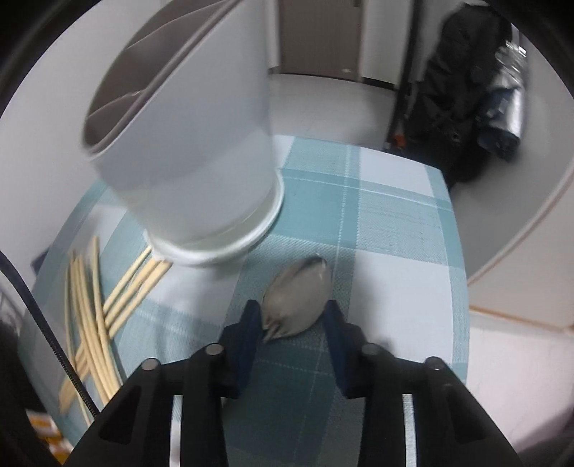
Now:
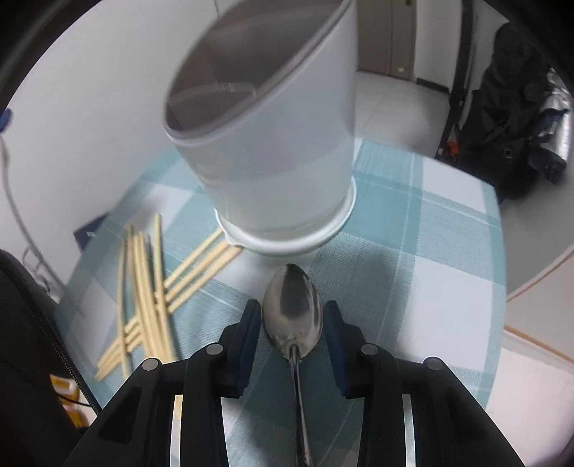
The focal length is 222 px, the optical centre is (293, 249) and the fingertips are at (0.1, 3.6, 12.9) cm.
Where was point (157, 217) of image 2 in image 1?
[95, 239]
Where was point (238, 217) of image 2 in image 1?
[162, 230]
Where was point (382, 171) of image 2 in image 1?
[315, 166]
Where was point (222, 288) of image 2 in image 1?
[155, 307]
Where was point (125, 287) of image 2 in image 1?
[71, 315]
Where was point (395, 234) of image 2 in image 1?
[330, 229]
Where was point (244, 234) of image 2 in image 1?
[171, 247]
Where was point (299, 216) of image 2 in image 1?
[220, 219]
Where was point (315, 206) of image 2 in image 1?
[235, 206]
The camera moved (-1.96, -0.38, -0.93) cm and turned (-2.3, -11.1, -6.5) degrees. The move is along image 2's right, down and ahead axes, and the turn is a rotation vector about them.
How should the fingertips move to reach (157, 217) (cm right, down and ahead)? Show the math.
In image 1: (95, 239)
Lens distortion: too large to triangulate
Depth: about 19.5 cm
Right of the camera: about -13.9 cm
Down from the camera: about -3.3 cm
From the fingertips = (right, down, depth) - fingertips = (-13.9, -3.3, 19.5) - (0.1, 3.6, 12.9) = (-14.0, -6.9, 6.6) cm
Would closing now pinch that exact spot? no
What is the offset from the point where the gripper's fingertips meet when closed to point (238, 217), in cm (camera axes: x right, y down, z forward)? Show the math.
In image 1: (162, 230)
Lens distortion: too large to triangulate
Depth: about 13.8 cm
Right of the camera = (x - centre x) * depth / focal length = (238 - 293) * 13.8 / 222 = -3.4 cm
Down from the camera = (y - centre y) * depth / focal length = (217 - 249) * 13.8 / 222 = -2.0 cm
From the fingertips = (right, down, depth) - fingertips = (-3.4, -2.0, 13.8) - (0.1, 3.6, 12.9) = (-3.5, -5.6, 0.9) cm
Would closing now pinch that exact spot? no
